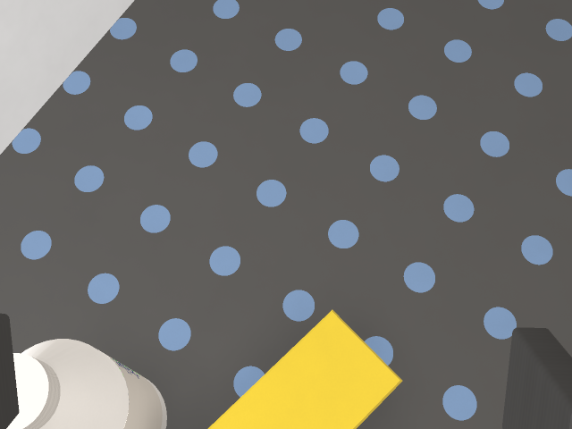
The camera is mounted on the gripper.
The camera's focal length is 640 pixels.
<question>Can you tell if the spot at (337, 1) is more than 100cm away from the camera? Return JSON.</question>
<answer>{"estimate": false}</answer>
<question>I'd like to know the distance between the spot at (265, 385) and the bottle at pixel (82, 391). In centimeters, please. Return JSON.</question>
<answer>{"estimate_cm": 11.0}</answer>
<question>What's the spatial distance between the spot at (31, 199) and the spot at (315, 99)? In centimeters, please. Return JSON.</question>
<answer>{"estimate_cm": 21.5}</answer>
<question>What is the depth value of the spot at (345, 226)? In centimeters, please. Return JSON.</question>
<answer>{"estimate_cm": 43.9}</answer>
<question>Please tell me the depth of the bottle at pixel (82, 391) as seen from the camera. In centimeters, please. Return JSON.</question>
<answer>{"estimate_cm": 27.3}</answer>
